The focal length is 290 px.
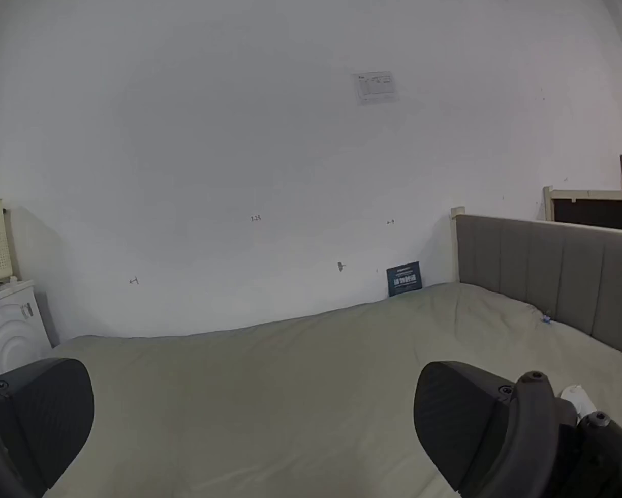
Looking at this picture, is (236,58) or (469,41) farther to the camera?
(469,41)

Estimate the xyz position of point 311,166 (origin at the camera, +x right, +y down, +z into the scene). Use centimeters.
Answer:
(0.7, -36.1, 124.0)

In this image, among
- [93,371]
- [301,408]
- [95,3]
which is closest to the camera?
[301,408]

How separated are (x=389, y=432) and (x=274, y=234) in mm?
912

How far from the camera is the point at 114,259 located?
1.161m

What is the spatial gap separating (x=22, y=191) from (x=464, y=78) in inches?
100.81

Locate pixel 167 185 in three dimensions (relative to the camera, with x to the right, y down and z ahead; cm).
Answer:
(-63.7, -28.1, 115.5)

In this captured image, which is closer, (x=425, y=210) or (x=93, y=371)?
(x=93, y=371)

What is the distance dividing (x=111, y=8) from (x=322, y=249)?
5.819 feet

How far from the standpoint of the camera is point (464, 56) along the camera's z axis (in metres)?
1.270

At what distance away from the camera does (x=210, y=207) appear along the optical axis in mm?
1199

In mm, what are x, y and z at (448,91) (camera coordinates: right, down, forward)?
(764, -794, 1286)

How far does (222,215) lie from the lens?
121.2 cm

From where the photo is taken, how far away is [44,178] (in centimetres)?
103.3

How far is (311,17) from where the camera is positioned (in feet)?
3.720

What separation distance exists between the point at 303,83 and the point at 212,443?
1.378 m

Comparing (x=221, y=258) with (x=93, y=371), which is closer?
(x=93, y=371)

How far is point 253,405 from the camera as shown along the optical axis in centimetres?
68.9

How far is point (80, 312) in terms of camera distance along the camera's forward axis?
1.166 metres

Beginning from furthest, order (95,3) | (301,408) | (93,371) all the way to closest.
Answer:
(95,3) → (93,371) → (301,408)

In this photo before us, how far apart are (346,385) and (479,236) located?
82.5 cm

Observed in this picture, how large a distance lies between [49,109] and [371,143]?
5.635ft

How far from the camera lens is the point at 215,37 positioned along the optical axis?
1.083 meters
